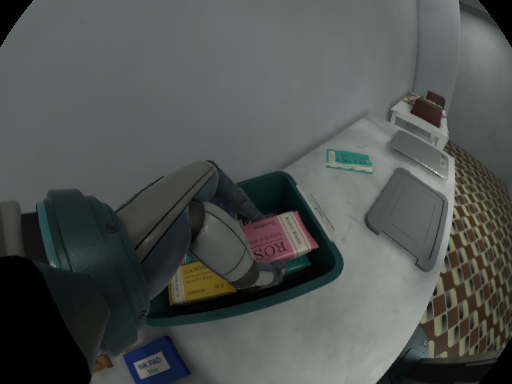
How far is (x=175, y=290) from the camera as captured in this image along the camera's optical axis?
0.574 feet

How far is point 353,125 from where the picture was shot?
537mm

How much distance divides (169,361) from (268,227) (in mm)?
250

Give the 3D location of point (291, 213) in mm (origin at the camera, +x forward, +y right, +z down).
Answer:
(186, 38, 23)

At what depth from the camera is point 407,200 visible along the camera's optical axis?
0.29m

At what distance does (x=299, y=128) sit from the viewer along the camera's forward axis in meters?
0.39

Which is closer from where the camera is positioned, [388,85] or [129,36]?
[129,36]

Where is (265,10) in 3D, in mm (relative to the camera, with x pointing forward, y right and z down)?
(178, 15, -293)

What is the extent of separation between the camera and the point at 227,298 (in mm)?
193

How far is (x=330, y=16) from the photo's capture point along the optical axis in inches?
9.45

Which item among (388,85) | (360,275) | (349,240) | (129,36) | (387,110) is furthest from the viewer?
(387,110)

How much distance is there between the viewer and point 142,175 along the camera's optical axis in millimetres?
221

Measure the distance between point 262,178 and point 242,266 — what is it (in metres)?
0.17

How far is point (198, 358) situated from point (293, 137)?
460 millimetres

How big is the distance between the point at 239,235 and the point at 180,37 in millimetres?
242

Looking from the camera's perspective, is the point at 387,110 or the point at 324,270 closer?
the point at 324,270

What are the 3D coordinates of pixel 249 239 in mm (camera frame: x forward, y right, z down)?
(167, -6, 46)

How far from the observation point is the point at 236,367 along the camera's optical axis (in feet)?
0.51

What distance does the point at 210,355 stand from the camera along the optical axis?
0.17 m

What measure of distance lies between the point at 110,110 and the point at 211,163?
164 mm

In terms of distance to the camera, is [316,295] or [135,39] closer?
[135,39]

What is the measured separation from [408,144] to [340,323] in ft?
1.78

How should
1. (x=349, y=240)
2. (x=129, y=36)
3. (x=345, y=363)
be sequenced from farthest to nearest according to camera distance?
(x=349, y=240), (x=345, y=363), (x=129, y=36)
